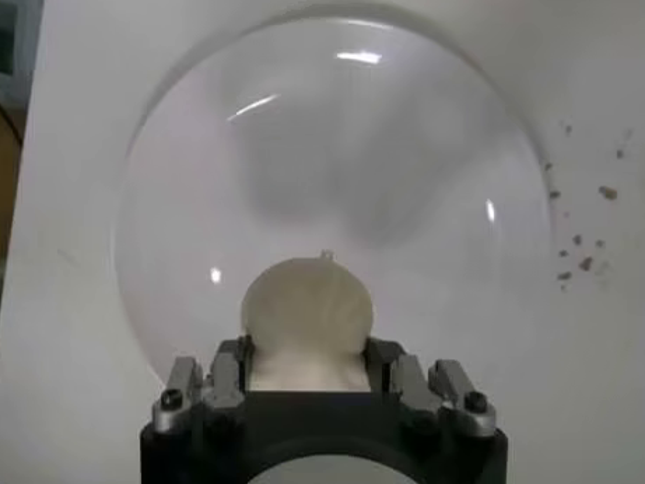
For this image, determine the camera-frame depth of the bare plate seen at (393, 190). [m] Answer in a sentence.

Its depth is about 0.347 meters.

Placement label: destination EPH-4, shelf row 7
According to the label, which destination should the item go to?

The item should go to destination EPH-4.

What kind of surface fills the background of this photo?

A plain, pale tabletop

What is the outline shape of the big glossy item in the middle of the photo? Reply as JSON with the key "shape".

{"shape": "round"}

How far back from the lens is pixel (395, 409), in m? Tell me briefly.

Approximately 0.159 meters.

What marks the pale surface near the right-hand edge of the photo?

A scattering of small brownish crumbs or specks marks it.

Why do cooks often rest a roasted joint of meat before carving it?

Resting helps the meat hold on to more of its juices when it is cut.

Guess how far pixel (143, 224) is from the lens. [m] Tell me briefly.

0.321 meters or so.

